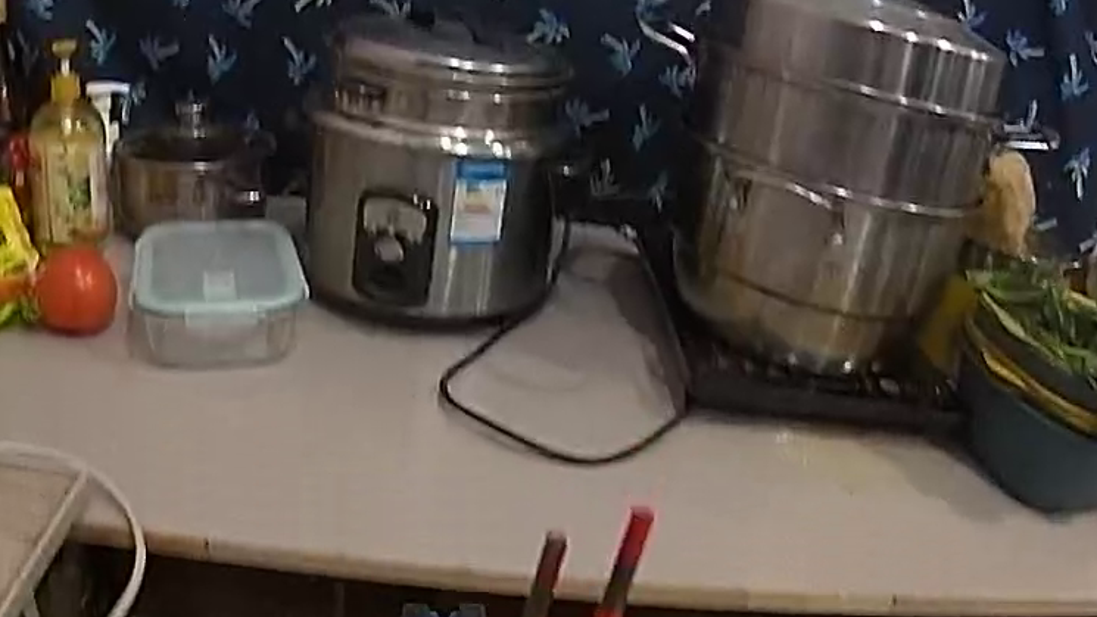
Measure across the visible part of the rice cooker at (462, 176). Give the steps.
Physical span ≈ 22.3 cm
Endpoints: (309, 166), (554, 182)
Span in pixels = √((554 − 309)² + (182 − 166)²) = 246 px
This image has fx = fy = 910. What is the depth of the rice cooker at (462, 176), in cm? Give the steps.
Depth = focal length × physical span ÷ span in pixels = 910 × 22.3 ÷ 246 = 82.5 cm
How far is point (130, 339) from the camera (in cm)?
78.3
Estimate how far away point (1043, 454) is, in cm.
65.2
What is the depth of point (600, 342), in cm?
87.0
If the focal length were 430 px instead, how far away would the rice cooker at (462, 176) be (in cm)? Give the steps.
Depth = focal length × physical span ÷ span in pixels = 430 × 22.3 ÷ 246 = 39.0 cm
